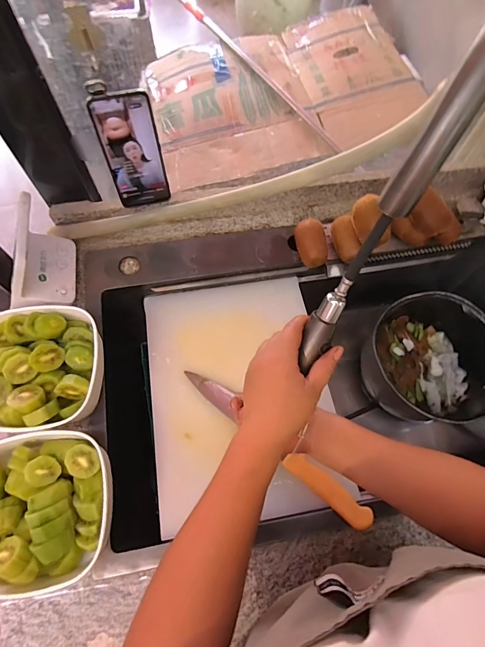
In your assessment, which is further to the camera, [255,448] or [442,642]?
[255,448]

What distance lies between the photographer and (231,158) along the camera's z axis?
972 mm

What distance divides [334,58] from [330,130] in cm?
26.8

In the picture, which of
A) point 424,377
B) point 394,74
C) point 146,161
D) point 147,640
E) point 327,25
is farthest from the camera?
point 327,25

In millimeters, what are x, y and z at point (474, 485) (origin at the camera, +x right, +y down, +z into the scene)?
(228, 160, 362)

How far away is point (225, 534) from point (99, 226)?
465 mm

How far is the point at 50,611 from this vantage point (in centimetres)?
42.8

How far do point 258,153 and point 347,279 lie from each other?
76.1cm

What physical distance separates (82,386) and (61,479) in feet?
0.360

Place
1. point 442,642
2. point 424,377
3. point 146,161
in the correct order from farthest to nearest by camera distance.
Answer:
point 424,377 → point 146,161 → point 442,642

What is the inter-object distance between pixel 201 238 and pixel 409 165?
0.396 metres

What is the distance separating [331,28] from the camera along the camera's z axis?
3.716 feet

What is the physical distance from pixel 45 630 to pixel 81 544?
0.108 meters

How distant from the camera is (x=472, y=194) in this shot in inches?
25.98

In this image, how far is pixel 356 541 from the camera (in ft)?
1.516

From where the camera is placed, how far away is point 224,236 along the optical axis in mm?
619

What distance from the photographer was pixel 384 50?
106.4cm

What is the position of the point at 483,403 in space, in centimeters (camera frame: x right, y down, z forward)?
(42.7, 14.2, 65.2)

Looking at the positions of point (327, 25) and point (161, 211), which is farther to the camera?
point (327, 25)

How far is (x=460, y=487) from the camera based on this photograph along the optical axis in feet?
1.201

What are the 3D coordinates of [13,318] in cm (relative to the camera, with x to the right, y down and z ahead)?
(-31.4, -0.7, 50.4)

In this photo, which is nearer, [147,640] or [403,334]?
[147,640]

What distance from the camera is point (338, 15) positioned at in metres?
1.144
